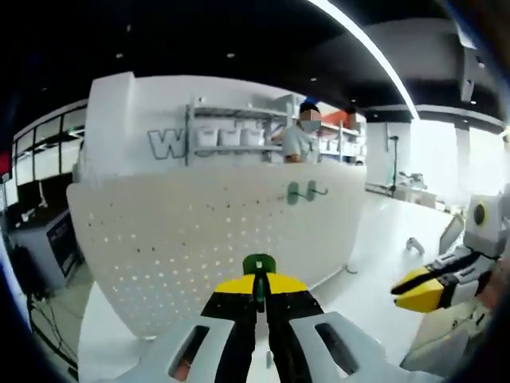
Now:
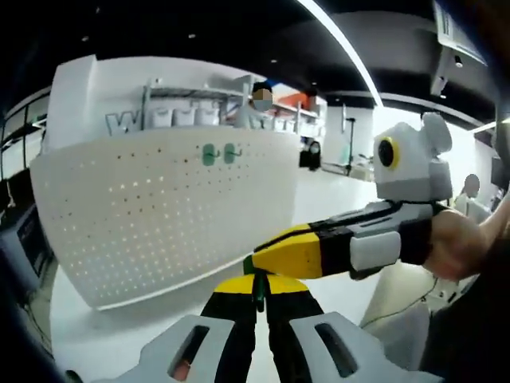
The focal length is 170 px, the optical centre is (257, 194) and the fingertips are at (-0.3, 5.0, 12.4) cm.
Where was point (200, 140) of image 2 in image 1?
[281, 178]
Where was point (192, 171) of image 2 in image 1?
[271, 211]
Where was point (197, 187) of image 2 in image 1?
[271, 222]
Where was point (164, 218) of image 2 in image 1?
[227, 250]
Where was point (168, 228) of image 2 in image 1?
[230, 261]
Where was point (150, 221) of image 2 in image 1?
[209, 253]
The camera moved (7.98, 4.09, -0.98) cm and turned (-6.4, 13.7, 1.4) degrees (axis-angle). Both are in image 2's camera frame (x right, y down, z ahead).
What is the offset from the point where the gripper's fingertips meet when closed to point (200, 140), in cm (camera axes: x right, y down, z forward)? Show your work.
Match in image 1: (281, 178)
Lens distortion: too large to triangulate
Estimated depth ≈ 30.9 cm
Right of the camera ≈ -11.2 cm
Down from the camera ≈ -10.8 cm
Offset = (right, down, depth) - fingertips = (-11.2, -10.8, 30.9) - (-0.3, 5.0, 12.4) = (-10.9, -15.8, 18.5) cm
Between the fingers? no
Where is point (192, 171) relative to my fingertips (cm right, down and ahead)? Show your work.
Match in image 1: (271, 211)
Lens distortion: too large to triangulate
Estimated depth ≈ 31.7 cm
Right of the camera ≈ -12.8 cm
Down from the camera ≈ -4.5 cm
Offset = (right, down, depth) - fingertips = (-12.8, -4.5, 31.7) - (-0.3, 5.0, 12.4) = (-12.5, -9.5, 19.3) cm
Between the fingers? no
